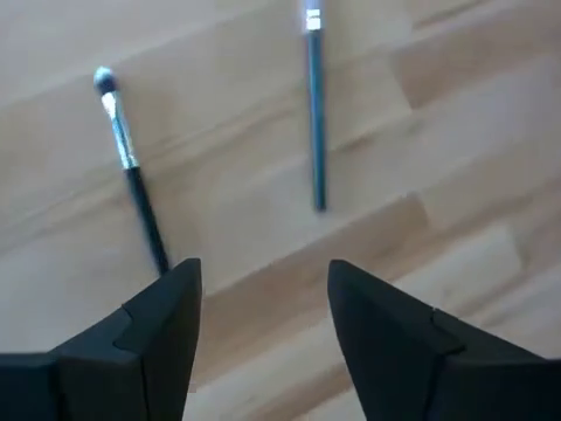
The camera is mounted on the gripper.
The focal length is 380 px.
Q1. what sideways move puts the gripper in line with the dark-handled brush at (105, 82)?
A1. About 7.7 cm to the left, I think.

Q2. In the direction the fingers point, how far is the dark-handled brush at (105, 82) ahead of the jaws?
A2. That'd be 10.6 cm.

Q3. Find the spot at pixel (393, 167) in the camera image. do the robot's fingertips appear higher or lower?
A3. In the camera image, the robot's fingertips appear lower than the spot at pixel (393, 167).

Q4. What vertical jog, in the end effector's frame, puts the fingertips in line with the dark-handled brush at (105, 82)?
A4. It's 5.3 cm up.

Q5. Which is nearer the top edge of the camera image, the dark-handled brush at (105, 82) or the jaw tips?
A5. The dark-handled brush at (105, 82) is closer to the top edge than the jaw tips.

